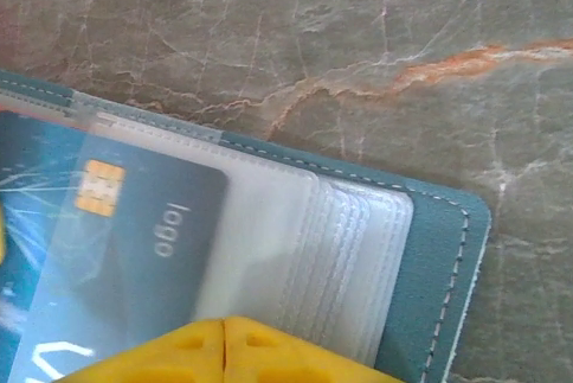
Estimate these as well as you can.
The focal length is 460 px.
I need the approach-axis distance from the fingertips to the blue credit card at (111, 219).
~16 mm

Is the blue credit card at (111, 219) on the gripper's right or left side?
Left

